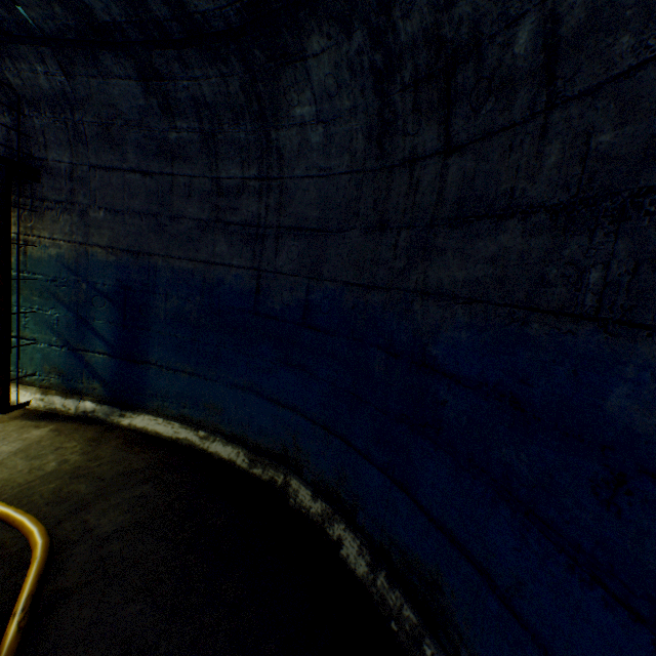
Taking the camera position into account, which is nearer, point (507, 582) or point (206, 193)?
point (507, 582)

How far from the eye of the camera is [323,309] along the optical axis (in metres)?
2.22

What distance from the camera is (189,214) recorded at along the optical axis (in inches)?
108

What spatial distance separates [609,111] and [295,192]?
1.75m

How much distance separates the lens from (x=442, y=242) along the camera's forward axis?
5.07 ft

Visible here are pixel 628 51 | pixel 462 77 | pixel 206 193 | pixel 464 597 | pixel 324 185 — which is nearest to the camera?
pixel 628 51

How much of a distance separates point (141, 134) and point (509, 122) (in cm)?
273

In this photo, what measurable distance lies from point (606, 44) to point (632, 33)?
0.23 feet

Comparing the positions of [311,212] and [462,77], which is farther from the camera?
[311,212]

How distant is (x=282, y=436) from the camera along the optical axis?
2498 mm

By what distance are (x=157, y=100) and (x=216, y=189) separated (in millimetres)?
741

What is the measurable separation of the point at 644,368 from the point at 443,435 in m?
0.80

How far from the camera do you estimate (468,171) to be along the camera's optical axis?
142 cm

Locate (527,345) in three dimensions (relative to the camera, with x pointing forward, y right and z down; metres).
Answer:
(1.14, 0.69, 0.06)

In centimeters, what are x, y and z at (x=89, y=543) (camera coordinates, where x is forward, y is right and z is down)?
(179, -130, 118)

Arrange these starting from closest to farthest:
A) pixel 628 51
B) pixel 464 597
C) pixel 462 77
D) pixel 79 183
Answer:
pixel 628 51, pixel 464 597, pixel 462 77, pixel 79 183

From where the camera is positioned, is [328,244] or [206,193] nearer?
[328,244]

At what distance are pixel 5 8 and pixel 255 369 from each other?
288cm

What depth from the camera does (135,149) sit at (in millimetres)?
2719

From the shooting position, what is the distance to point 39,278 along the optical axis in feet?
9.94

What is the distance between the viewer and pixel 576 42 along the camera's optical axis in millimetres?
1012

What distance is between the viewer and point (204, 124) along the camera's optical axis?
249cm

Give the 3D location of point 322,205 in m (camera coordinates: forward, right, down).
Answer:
(2.20, -0.04, -0.82)
